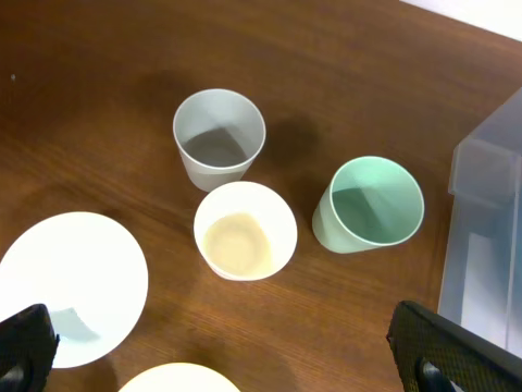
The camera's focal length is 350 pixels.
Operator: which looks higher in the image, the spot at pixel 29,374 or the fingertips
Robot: In the image, the fingertips appear higher than the spot at pixel 29,374.
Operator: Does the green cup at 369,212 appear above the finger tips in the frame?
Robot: Yes.
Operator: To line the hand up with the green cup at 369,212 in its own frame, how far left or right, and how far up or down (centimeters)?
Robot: Shift 14.3cm to the right and 9.6cm down.
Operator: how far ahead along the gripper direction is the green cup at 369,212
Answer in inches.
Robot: It's 9.4in.
